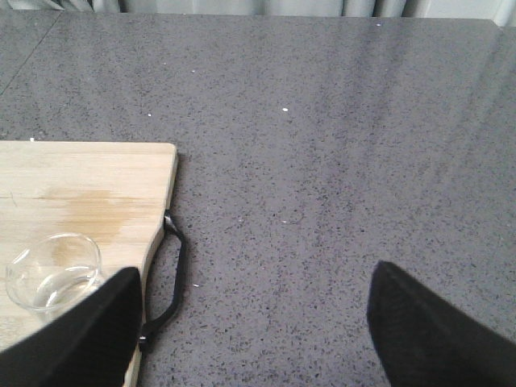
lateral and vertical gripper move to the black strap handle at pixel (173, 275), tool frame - Left by 6.5 cm; down by 10.0 cm.
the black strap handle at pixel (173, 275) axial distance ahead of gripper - 16.1 cm.
